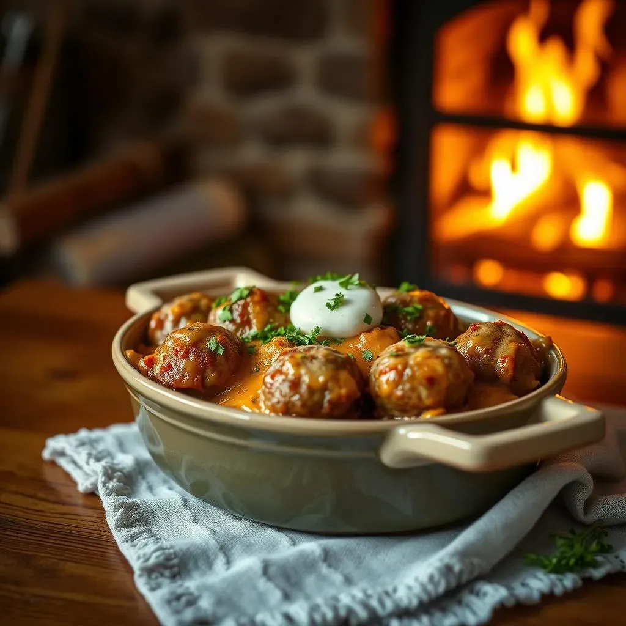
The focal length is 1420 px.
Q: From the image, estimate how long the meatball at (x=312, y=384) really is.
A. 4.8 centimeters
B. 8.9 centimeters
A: A
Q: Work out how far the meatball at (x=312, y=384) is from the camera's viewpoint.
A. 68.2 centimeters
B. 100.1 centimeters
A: A
